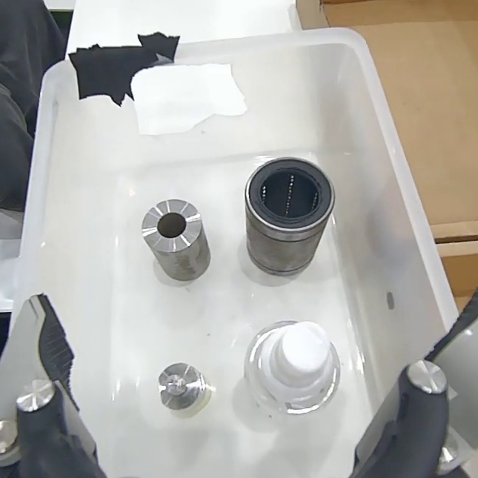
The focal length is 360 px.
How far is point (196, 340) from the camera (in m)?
0.248
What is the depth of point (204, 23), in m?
0.369
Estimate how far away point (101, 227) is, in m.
0.279
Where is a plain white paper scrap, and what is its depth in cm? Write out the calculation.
Pixel: (175, 98)
Edges: (135, 105), (238, 87)
Size in the image = sqrt((238 - 135)**2 + (105 - 87)**2) = 105 px
Actual size ~ 7.1 cm
Distance = focal length * actual size / size in the image = 360 * 7.1 / 105 = 24.3 cm
